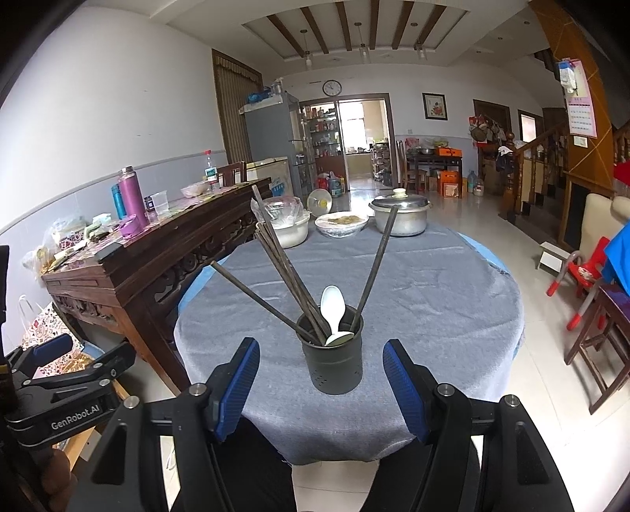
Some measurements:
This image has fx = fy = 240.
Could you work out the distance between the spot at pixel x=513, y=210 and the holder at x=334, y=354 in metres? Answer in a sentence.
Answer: The distance separating the spot at pixel x=513, y=210 and the holder at x=334, y=354 is roughly 3.51 m.
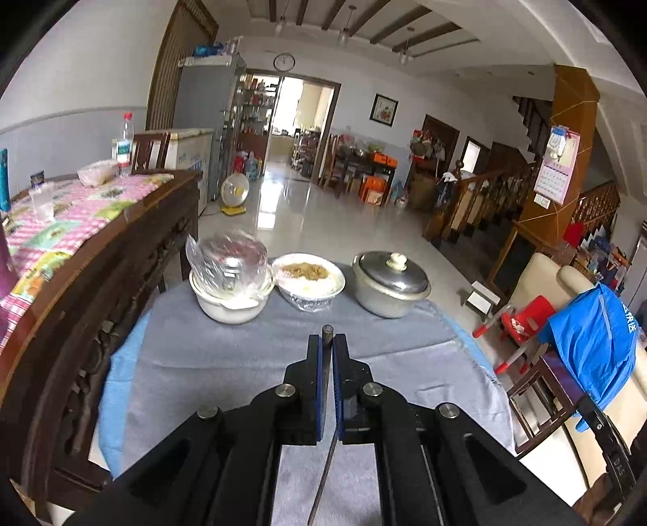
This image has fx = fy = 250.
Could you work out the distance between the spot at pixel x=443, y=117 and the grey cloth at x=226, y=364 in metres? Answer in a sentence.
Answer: The distance separating the spot at pixel x=443, y=117 and the grey cloth at x=226, y=364 is roughly 5.72 m.
